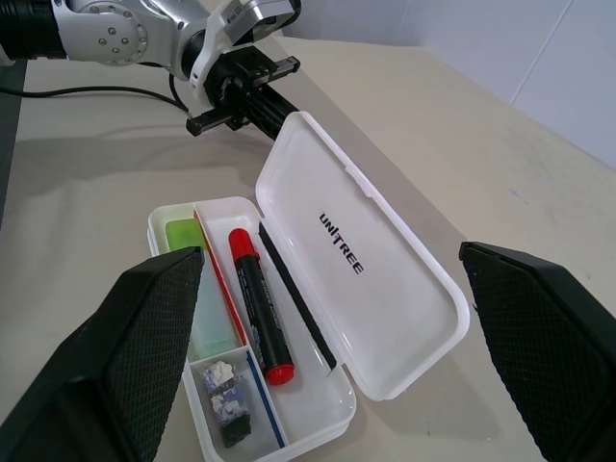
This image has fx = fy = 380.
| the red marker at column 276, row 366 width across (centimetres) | 1.6 |
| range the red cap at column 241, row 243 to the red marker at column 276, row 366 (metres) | 0.101 |
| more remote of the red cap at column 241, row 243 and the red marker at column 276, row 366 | red cap |
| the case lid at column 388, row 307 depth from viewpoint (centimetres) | 22.1 |
